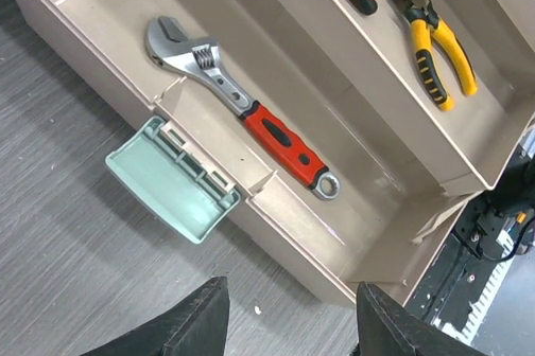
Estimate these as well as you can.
1. How much do the fingers need to go left or right to get in line with the screwdriver at (364, 0)? Tell me briefly.
Roughly 5.9 centimetres to the right for the screwdriver at (364, 0).
2. Tell me whether the red-handled wrench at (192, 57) is left or right of the end effector. Tell me briefly.
Looks like left.
3. I need the approach-axis distance from the fingertips to the screwdriver at (364, 0). Tell me briefly.
30.4 centimetres along the approach axis.
4. Along the gripper's forward direction, how far do the fingertips have left to the red-handled wrench? Tell me briefly.
Estimated 31.8 centimetres.
